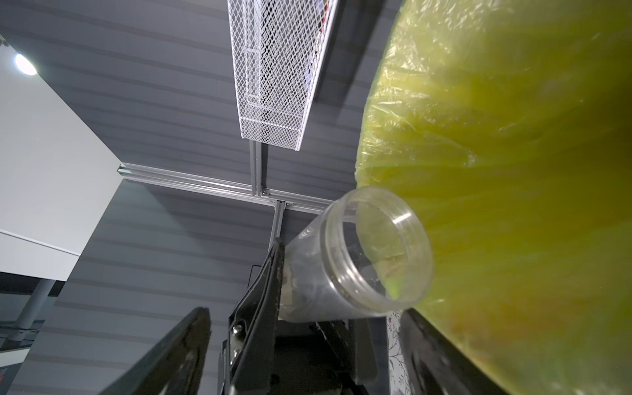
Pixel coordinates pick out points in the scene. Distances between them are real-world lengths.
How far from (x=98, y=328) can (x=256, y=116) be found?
689mm

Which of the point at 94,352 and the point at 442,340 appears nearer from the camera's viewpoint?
the point at 442,340

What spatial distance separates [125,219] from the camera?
2.328 feet

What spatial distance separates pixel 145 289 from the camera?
63.8 cm

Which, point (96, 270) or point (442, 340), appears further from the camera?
point (96, 270)

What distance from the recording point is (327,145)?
0.57 meters

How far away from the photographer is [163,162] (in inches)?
28.91

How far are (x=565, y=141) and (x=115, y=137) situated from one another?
3.000 ft

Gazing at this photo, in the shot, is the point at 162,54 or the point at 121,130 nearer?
the point at 162,54

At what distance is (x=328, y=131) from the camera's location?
532 mm

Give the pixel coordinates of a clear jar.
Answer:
[359, 260]

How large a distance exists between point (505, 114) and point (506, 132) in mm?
17

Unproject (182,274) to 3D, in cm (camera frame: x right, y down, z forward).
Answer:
(-37.4, 22.7, 67.1)

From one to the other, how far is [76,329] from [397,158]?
852mm

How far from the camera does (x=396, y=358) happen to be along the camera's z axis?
578 millimetres

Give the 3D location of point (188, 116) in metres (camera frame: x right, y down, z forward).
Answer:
(-0.289, -0.178, 0.543)

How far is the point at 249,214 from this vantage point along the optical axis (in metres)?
0.79

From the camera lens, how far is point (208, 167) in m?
0.72
